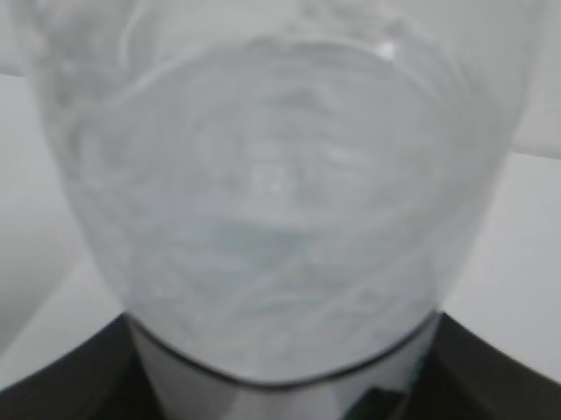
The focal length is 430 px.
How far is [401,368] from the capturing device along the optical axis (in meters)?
0.09

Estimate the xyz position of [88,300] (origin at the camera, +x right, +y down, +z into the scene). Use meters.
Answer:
(-0.133, 0.073, 0.298)

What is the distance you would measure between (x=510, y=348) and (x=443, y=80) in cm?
21.5

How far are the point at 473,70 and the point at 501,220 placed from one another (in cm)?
13.3

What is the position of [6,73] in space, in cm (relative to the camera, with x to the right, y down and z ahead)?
(-35.1, -15.4, 55.1)

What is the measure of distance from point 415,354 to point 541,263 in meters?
0.31

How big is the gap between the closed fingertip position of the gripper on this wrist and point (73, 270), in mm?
249

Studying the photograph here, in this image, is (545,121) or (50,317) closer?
(50,317)

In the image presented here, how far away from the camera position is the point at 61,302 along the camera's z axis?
0.29 meters

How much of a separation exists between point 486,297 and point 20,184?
40.1 cm

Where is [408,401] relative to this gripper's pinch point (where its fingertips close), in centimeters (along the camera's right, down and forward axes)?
(2.7, 1.7, -3.3)

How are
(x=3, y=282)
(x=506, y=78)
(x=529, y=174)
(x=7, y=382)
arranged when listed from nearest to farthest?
1. (x=7, y=382)
2. (x=3, y=282)
3. (x=506, y=78)
4. (x=529, y=174)

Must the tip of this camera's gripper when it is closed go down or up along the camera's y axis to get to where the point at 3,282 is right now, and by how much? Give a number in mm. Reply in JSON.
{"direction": "down", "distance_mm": 37}

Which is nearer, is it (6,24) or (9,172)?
(9,172)

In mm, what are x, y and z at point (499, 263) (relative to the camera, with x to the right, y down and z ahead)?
(170, 55, 339)

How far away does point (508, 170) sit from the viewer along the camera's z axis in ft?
1.44

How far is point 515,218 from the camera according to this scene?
15.02 inches

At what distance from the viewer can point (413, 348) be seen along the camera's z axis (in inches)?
3.43

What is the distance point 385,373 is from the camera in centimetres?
10.3

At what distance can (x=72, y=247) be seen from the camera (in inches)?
13.18

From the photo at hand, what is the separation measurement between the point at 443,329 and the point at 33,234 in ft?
1.13

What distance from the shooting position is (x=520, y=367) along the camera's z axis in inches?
2.86

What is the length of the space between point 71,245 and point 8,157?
0.509 ft

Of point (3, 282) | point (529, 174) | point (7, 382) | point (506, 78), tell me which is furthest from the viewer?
point (529, 174)

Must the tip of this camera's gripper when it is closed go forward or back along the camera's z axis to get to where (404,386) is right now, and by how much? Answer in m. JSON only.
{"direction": "back", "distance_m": 0.031}

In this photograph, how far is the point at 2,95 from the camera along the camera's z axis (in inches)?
20.36

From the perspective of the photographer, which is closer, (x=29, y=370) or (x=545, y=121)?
(x=29, y=370)
